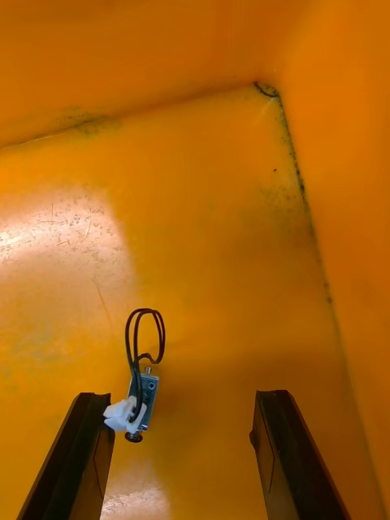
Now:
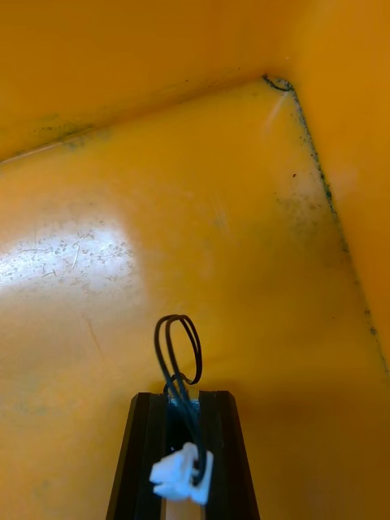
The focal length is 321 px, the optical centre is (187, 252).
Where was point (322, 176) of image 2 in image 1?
[297, 172]
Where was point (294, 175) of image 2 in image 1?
[275, 170]
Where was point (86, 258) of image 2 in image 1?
[96, 231]
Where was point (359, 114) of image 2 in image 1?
[328, 125]
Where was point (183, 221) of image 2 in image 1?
[180, 203]
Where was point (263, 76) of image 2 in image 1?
[254, 83]
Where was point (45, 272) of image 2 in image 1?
[60, 241]
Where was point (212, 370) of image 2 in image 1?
[199, 328]
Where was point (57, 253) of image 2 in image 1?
[71, 225]
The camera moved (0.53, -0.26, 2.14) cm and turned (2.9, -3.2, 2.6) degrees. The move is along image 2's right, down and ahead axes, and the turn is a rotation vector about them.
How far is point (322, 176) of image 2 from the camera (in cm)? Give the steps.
In image 1: (297, 172)
Lens distortion: small
With the camera's turn undone = (297, 172) rotated by (-2.9, 3.2, -2.6) degrees = (313, 182)
Shift in x = 313 - 322 = -9 px, too small to triangulate
Depth ≈ 11.0 cm
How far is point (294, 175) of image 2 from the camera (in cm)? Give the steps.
In image 1: (275, 170)
Lens distortion: small
With the camera's turn undone = (275, 170) rotated by (-2.9, 3.2, -2.6) degrees = (290, 182)
Shift in y = 182 - 175 = 7 px, too small to triangulate
Depth ≈ 11.1 cm
